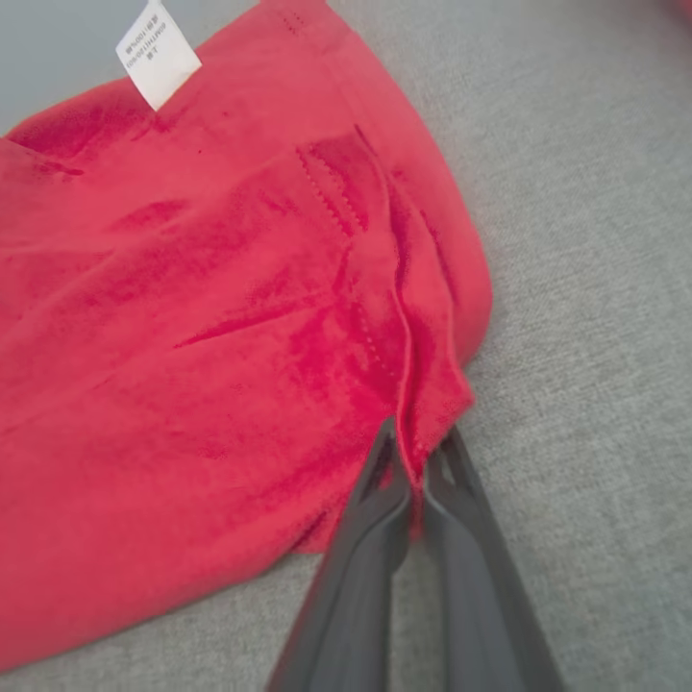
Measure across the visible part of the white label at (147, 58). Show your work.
Physical span: about 2.5 cm
Endpoints: (126, 72), (183, 35)
Span in the image = sqrt((183 - 126)^2 + (72 - 35)^2) = 68 px
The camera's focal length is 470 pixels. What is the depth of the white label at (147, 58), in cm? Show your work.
Depth = focal length * physical span / span in the image = 470 * 2.5 / 68 = 17.3 cm
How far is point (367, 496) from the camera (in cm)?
8.0
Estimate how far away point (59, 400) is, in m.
0.126
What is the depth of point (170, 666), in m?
0.102
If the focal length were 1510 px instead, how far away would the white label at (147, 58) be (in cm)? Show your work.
Depth = focal length * physical span / span in the image = 1510 * 2.5 / 68 = 55.5 cm
